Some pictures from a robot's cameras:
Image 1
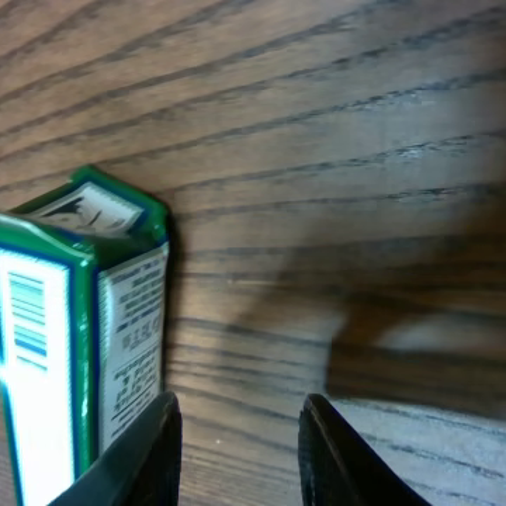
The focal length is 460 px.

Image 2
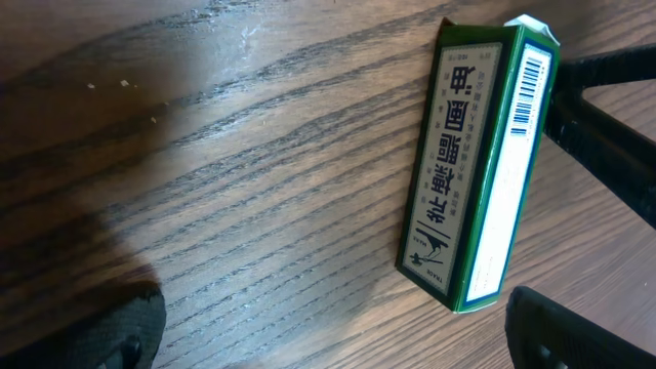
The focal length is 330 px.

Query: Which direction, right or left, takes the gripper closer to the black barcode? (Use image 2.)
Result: right
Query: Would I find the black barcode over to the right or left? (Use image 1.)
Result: left
